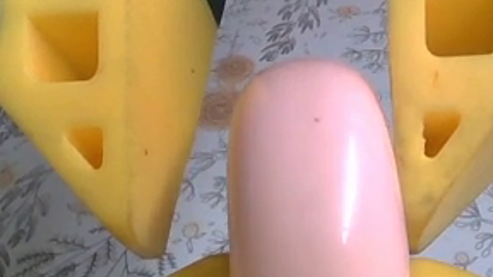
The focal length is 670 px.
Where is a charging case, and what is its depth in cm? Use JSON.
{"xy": [324, 271], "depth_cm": 6.7}
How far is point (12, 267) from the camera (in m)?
0.362
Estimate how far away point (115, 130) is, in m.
0.090
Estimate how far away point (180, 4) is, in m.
0.119
